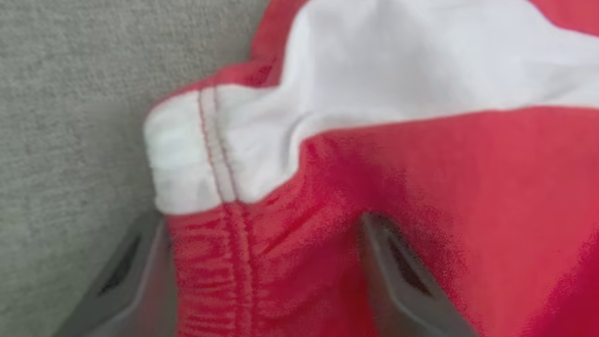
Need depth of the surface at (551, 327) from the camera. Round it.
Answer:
11 centimetres
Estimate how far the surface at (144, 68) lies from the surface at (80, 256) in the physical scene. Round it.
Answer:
5 centimetres
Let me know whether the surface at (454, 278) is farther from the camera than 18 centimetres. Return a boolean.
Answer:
False
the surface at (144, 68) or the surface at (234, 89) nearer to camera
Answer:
The surface at (234, 89)
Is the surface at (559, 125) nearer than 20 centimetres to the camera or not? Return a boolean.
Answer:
True
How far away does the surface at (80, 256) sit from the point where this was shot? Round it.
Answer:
11 centimetres
